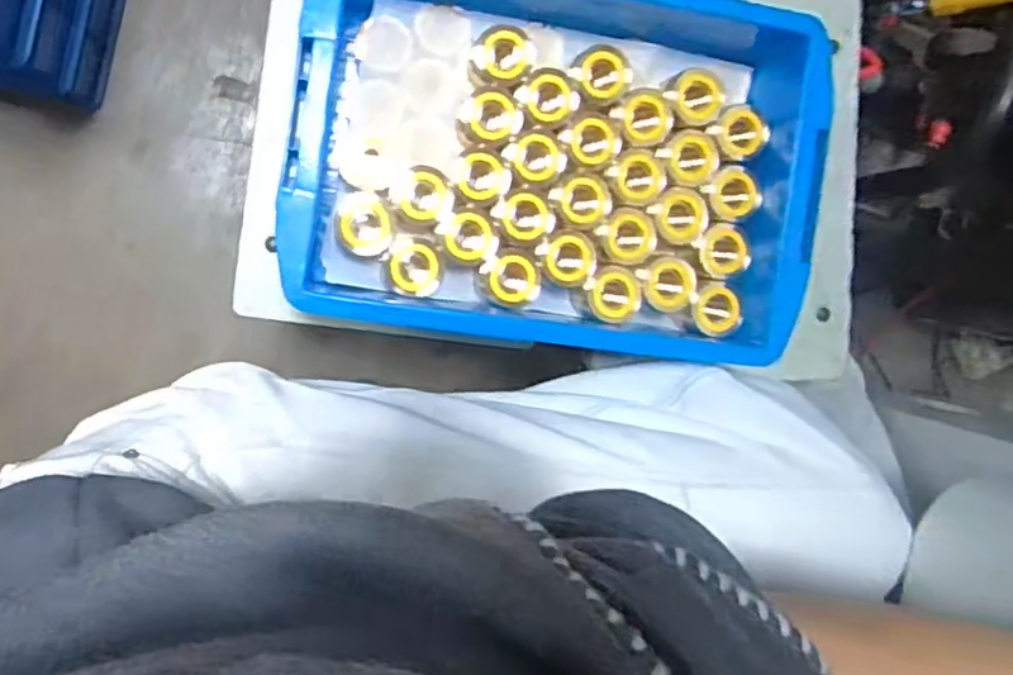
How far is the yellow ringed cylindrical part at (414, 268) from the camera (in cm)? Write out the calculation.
Endpoints: (414, 240), (414, 297)
True size ≈ 4.0 cm
Size in pixels = 297 - 240 = 57 px
Focal length ≈ 740 px
Depth = focal length × true size / size in pixels = 740 × 4.0 / 57 = 51.9 cm
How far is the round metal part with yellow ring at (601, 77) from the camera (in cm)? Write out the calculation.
Endpoints: (570, 74), (632, 74)
True size ≈ 4.4 cm
Size in pixels = 632 - 570 = 62 px
Depth = focal length × true size / size in pixels = 740 × 4.4 / 62 = 52.5 cm
